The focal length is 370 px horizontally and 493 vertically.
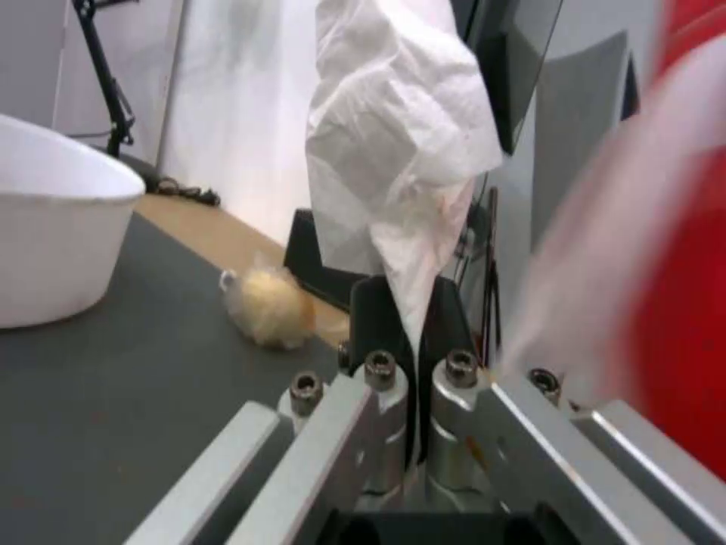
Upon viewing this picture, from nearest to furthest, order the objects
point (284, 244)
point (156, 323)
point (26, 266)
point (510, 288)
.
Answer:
point (26, 266), point (156, 323), point (284, 244), point (510, 288)

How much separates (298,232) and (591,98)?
1.288 metres

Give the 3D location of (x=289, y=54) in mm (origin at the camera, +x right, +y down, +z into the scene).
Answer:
(-165, -355, 796)

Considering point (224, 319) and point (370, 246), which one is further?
point (224, 319)

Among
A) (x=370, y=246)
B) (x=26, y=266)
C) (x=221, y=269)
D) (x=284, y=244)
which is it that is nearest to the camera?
(x=370, y=246)

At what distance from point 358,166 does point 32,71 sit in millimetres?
1286

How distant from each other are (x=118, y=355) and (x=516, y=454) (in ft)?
1.090

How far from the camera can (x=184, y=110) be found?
924 mm

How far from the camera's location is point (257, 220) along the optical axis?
0.854 metres

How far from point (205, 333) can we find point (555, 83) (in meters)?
1.664

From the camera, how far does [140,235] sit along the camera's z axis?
519mm

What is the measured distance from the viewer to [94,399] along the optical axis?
262 mm

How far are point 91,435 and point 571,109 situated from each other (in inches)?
65.93

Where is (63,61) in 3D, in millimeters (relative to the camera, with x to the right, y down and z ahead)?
(-859, -451, 1036)

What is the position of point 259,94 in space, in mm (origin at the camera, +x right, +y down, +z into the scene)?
(-242, -304, 834)

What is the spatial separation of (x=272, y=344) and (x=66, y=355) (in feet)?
0.584

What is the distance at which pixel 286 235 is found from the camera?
82.4 cm

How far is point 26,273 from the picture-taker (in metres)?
0.271

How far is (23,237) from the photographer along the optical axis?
10.17 inches

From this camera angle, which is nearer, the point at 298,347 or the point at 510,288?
the point at 298,347

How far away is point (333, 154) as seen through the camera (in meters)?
0.116

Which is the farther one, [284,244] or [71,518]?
[284,244]

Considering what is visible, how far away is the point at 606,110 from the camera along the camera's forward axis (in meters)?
1.289
